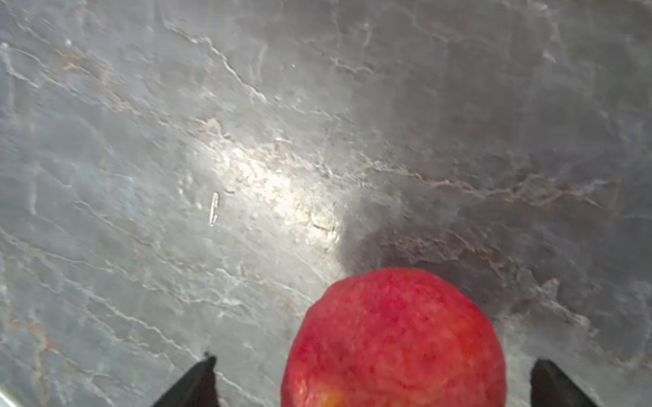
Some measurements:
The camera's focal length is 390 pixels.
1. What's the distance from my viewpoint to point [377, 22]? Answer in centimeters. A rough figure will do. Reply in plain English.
Measured from the camera, point [377, 22] is 12cm away.
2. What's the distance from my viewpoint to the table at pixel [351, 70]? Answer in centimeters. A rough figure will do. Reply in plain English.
Measured from the camera, the table at pixel [351, 70] is 12cm away.
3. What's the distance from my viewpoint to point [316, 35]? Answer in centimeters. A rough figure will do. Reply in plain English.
Measured from the camera, point [316, 35] is 12cm away.
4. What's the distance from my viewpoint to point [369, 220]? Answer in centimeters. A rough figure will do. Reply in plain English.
Measured from the camera, point [369, 220] is 13cm away.
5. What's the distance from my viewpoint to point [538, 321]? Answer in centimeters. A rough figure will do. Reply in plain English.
Measured from the camera, point [538, 321] is 12cm away.
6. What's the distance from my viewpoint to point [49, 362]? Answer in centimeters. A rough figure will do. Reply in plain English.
Measured from the camera, point [49, 362] is 21cm away.
